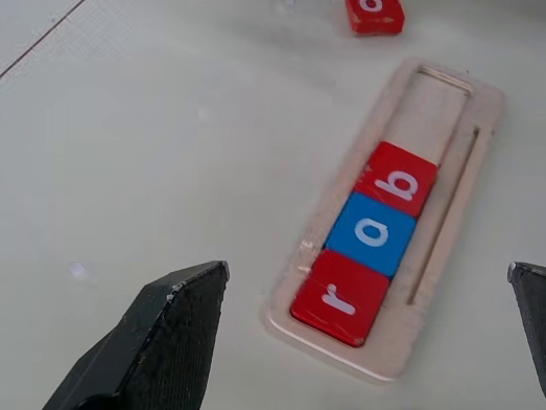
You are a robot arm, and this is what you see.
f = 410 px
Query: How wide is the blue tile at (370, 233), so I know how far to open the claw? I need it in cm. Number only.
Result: 3.1
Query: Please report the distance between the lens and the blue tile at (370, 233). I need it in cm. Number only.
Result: 17.3
